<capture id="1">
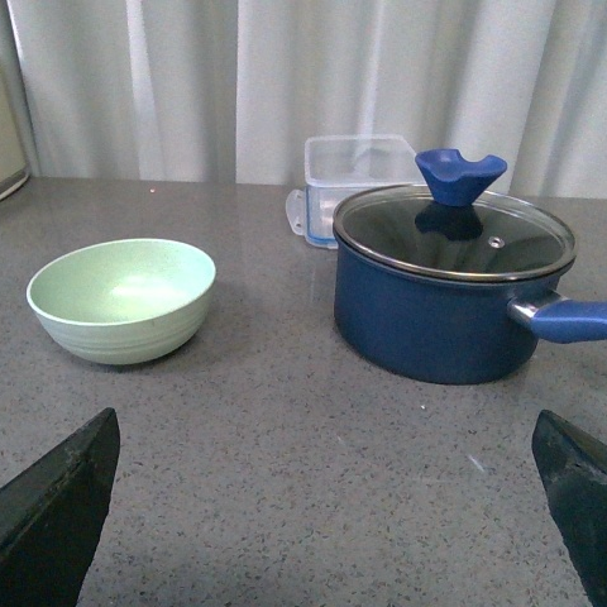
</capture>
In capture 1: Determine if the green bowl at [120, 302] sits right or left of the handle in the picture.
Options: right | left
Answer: left
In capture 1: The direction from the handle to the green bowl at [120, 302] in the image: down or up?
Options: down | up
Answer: down
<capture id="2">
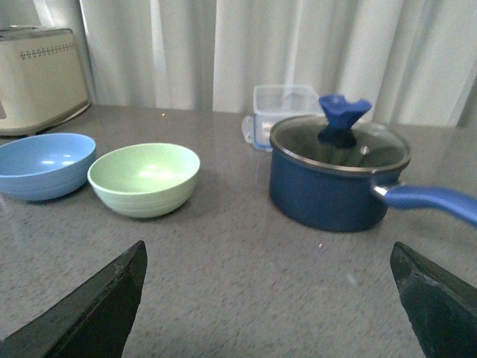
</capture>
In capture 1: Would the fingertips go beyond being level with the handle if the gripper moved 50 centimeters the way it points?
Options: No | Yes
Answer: Yes
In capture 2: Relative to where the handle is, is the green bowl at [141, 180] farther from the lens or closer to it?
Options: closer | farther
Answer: farther
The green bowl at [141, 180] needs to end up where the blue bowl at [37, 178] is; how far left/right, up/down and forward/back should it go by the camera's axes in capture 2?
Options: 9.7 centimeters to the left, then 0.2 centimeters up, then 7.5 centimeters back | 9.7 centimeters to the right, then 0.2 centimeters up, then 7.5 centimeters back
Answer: 9.7 centimeters to the left, then 0.2 centimeters up, then 7.5 centimeters back
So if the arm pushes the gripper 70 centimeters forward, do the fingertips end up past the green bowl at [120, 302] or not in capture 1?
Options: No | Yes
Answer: Yes
